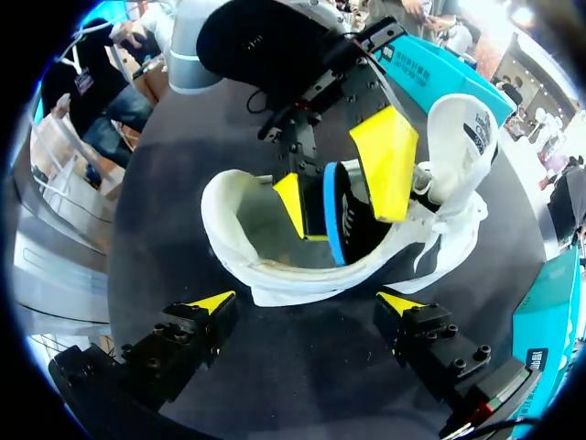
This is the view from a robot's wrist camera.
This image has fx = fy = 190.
Camera distance of the blue-edged insole at (x=332, y=220) in metres? Round it.

0.09

How far does the camera sit from the surface at (x=405, y=144) in metres? Round it.

0.06

Estimate how far from the lens the white shoe at (x=235, y=215) is. Give it in metres. Round it.

0.10

